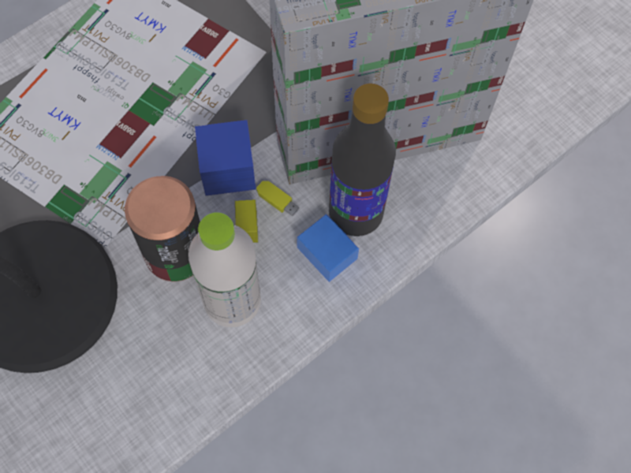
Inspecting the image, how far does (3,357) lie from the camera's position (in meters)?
0.886

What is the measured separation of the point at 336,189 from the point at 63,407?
0.345m

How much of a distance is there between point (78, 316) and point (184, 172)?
198 mm

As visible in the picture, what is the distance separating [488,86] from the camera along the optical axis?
35.37 inches

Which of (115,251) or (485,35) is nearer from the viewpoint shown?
(485,35)

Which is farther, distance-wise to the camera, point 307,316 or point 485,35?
point 307,316

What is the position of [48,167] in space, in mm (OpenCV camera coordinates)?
(-294, -76, 988)

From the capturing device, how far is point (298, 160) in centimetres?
93.7

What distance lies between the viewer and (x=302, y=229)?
96.4 cm

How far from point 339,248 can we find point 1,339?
1.150ft

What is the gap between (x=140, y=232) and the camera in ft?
2.723

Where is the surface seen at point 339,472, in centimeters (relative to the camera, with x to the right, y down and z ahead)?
(4.0, 38.8, 147.5)

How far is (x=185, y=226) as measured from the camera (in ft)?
2.738

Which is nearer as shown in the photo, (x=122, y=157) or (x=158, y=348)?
(x=158, y=348)

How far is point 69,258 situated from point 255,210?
198 mm

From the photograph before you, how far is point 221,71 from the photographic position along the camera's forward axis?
1039mm

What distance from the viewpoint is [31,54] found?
1045mm

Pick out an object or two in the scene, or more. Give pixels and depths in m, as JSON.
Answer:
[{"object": "can", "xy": [163, 225], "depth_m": 0.831}, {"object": "bottle", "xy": [225, 271], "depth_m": 0.791}]
